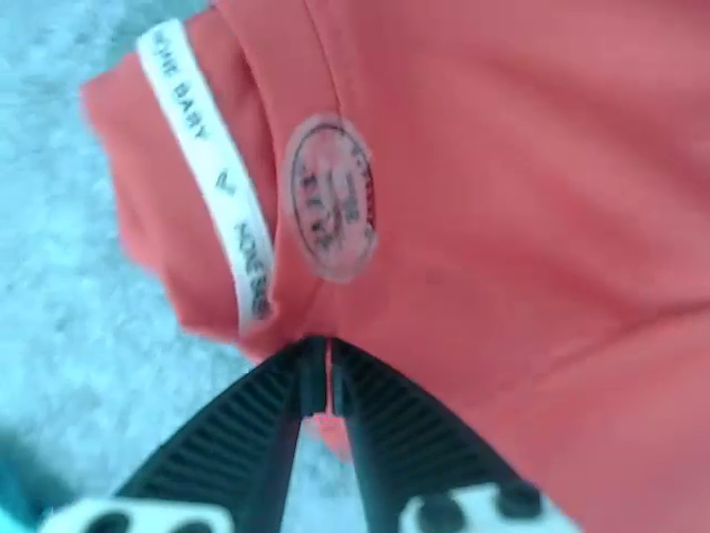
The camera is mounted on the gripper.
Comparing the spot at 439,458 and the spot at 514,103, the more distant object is the spot at 514,103.
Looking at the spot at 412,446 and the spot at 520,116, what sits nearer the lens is the spot at 412,446.
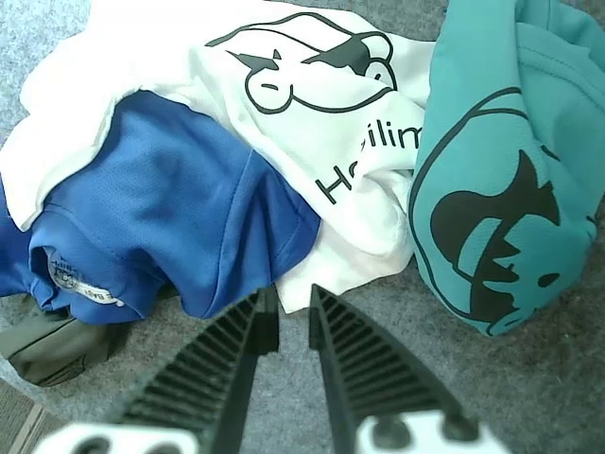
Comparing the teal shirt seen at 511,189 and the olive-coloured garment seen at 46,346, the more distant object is the olive-coloured garment.
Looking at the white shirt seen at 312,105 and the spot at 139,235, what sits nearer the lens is the spot at 139,235.
